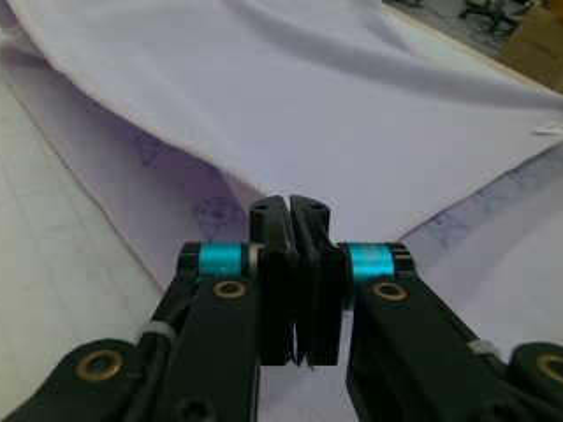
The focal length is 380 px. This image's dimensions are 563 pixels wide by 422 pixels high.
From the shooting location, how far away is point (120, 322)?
0.137 m

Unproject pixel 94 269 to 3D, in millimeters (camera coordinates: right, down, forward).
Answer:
(-76, 24, 148)

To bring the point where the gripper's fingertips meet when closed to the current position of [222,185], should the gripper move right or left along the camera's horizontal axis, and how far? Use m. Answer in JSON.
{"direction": "left", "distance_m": 0.031}

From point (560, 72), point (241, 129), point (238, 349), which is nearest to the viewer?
point (238, 349)

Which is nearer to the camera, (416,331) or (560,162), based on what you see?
(416,331)

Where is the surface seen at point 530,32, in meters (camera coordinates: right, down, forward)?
(1.461, -1.054, 2.373)

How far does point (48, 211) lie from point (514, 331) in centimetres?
22.0

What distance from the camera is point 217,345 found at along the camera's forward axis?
5.7 cm

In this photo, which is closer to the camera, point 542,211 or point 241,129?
point 241,129

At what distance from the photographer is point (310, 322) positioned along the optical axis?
0.271ft

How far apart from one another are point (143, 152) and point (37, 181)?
5.5 centimetres

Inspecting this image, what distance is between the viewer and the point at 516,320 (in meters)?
0.191

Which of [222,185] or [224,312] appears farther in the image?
[222,185]

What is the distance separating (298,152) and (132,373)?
196 millimetres

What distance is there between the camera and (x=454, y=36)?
278.6 centimetres

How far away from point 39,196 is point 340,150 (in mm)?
174

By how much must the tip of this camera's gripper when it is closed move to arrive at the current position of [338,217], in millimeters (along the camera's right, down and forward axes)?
(30, -4, 91)

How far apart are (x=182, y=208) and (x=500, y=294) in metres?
0.165

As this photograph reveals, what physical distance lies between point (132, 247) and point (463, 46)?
0.531 metres

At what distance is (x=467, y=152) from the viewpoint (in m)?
0.289

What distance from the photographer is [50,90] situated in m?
0.222

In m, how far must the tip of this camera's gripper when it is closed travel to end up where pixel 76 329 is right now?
0.083

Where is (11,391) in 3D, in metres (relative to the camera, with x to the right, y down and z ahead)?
(-0.085, 0.057, 0.112)

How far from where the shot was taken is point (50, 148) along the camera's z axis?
0.188 metres

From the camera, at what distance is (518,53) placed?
2.448 m

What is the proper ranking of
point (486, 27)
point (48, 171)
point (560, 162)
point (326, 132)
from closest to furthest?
1. point (48, 171)
2. point (326, 132)
3. point (560, 162)
4. point (486, 27)

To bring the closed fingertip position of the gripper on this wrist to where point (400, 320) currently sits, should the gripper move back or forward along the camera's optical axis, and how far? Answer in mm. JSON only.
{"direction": "back", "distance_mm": 48}
